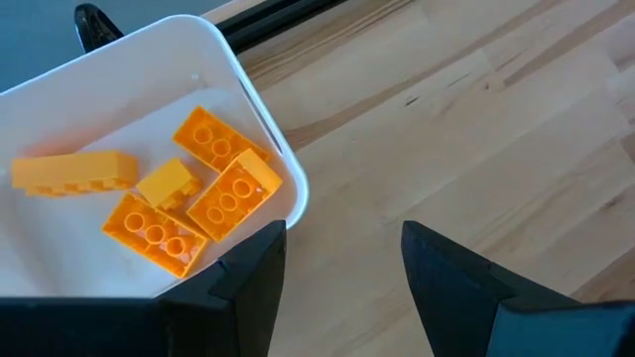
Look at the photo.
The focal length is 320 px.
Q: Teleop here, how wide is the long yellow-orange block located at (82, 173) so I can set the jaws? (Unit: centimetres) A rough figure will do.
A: Around 3 centimetres
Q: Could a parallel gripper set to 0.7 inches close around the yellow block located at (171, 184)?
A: No
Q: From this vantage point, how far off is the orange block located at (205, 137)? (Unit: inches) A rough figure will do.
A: Around 9 inches
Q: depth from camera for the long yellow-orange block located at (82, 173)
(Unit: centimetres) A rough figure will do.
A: Around 21 centimetres
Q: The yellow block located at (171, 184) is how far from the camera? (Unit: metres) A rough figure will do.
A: Around 0.21 metres
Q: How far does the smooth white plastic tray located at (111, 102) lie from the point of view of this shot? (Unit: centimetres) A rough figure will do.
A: Around 22 centimetres
